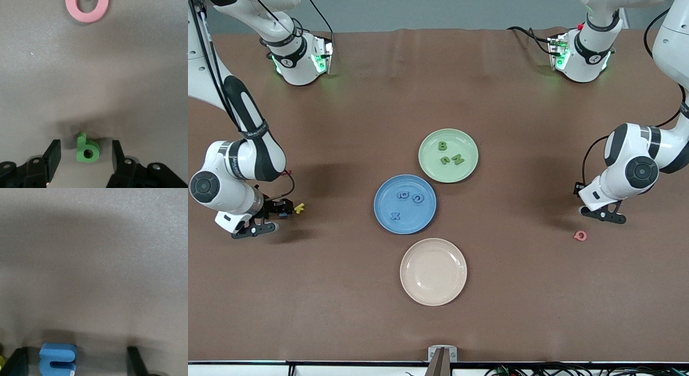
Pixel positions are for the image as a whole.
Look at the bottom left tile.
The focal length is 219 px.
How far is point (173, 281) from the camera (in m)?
0.138
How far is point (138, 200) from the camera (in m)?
0.127
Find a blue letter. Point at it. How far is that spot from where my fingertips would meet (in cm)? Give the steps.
Where the fingertips would meet: pixel (76, 355), depth ≈ 16.4 cm
Blue letter: pixel (57, 368), depth ≈ 14.7 cm
Ahead = object depth − fingertip depth = 14.7 − 16.4 = -1.7 cm
Right of the fingertips ≈ -1.2 cm
Down from the fingertips ≈ 0.2 cm
Straight-line distance = √(ahead² + right² + down²) = √((-1.7)² + (-1.2)² + 0.2²) = 2.1 cm
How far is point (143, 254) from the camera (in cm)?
13.5
